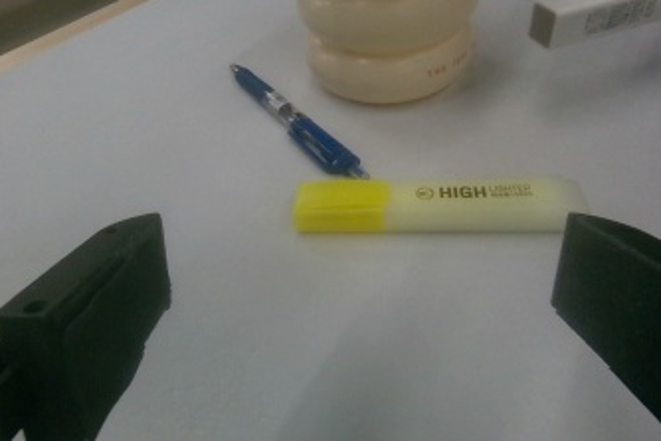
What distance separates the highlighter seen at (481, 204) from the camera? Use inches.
7 inches.

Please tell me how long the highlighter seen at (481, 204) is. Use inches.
5 inches.

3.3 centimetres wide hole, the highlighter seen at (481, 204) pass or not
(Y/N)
Y.

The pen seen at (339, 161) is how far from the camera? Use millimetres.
214 millimetres.

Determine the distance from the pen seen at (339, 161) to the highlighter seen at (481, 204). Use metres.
0.07 metres.

